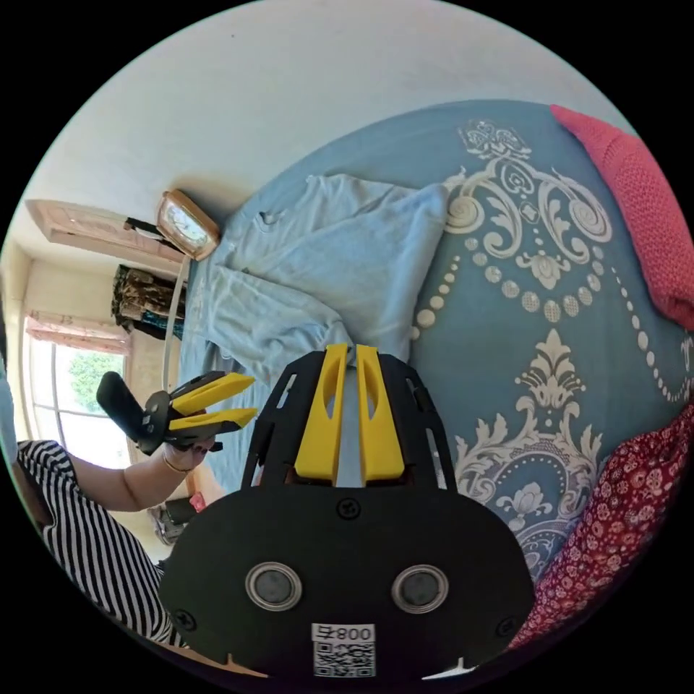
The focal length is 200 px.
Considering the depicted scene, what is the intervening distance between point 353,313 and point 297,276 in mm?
167

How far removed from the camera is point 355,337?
0.950 ft

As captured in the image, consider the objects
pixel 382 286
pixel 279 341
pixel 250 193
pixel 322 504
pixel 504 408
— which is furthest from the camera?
pixel 250 193

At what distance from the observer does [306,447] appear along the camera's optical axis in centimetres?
6.5

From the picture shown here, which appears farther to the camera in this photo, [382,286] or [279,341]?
[279,341]

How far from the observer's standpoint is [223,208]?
0.73 m

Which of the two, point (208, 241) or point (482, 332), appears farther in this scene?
point (208, 241)

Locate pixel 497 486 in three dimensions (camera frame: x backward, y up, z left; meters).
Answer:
(-0.165, -0.153, -0.166)

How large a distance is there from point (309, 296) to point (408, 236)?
7.53 inches

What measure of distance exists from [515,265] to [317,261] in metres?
0.32

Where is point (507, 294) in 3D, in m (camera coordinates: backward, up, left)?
(-0.187, 0.066, -0.179)

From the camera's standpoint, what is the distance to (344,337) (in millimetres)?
284

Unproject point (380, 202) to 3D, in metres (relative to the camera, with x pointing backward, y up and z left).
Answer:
(-0.287, 0.253, -0.049)

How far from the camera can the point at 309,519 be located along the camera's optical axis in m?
0.04

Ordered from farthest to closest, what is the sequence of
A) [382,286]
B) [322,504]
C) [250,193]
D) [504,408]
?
[250,193] → [382,286] → [504,408] → [322,504]

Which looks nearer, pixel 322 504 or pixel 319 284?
pixel 322 504

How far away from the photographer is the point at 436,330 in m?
0.23

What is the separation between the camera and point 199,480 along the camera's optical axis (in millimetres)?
2513

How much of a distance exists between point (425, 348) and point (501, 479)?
0.18 meters

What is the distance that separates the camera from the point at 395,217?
0.875 ft

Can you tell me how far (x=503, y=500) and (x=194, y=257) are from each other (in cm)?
157.4

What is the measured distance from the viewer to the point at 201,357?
0.72 metres

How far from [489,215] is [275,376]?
432mm
